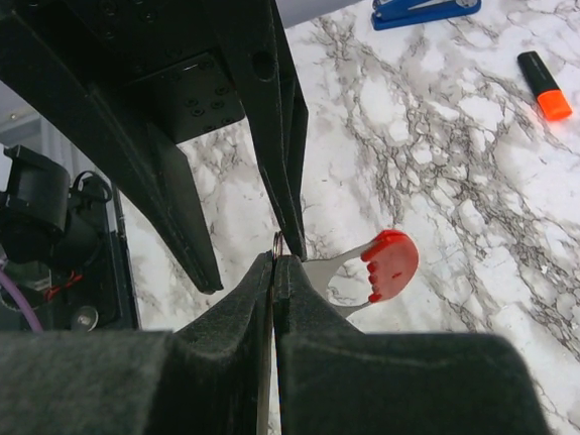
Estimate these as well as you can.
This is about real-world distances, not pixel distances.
Please estimate how far pixel (313, 137) lies from pixel (419, 274). No need to be exact. -> About 208 millimetres.
What depth does the camera see pixel (30, 33) at? No need to be exact. -> About 111 millimetres.
I need the actual distance from pixel (297, 42) to pixel (401, 3), not the on-screen one. No need to be exact. -> About 153 millimetres.
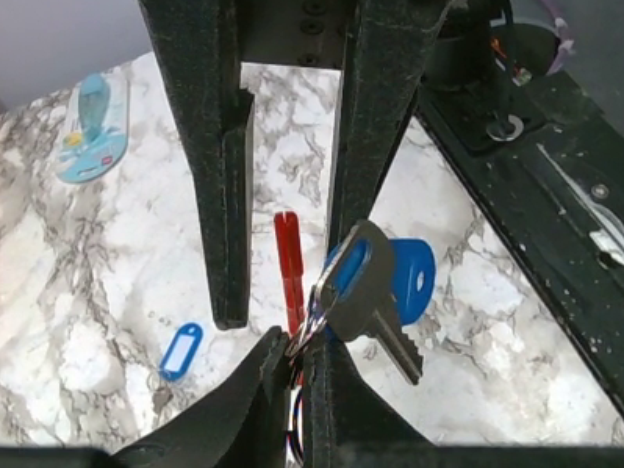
Please estimate how far pixel (388, 143) lies from pixel (196, 16). No need to be exact. -> About 45 millimetres.
What depth does the camera see pixel (172, 151) at? No need to be exact. -> About 616 millimetres.
I need the actual distance from pixel (172, 151) to pixel (543, 36), not the on-screen one. No need to be exact. -> About 372 millimetres.
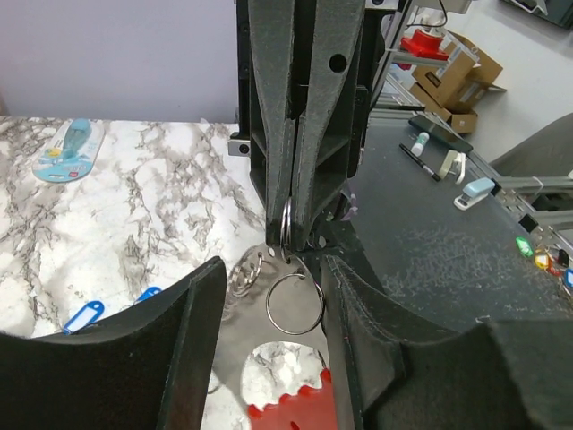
Please estimate how far pixel (316, 94) lies from pixel (472, 165). No need to be exact. -> About 799 millimetres.
What depth does the camera see pixel (443, 71) at? No need to be exact. -> About 2446 millimetres.
I need the actual distance from pixel (443, 71) to pixel (72, 52), not the on-screen one. No need to be exact. -> About 2475 millimetres.
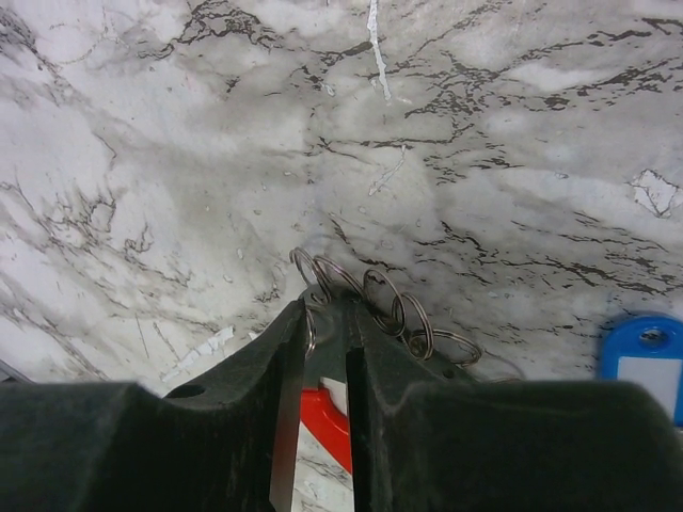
Please estimate how far pixel (460, 70) lies from pixel (372, 360). No need to be exact. -> About 77 millimetres.
What depth does the camera see pixel (494, 84) at? No need to be exact. -> About 106 millimetres.
I need the actual distance from pixel (494, 84) to pixel (455, 16), not the on-screen one. No need to be exact. -> About 20 millimetres.
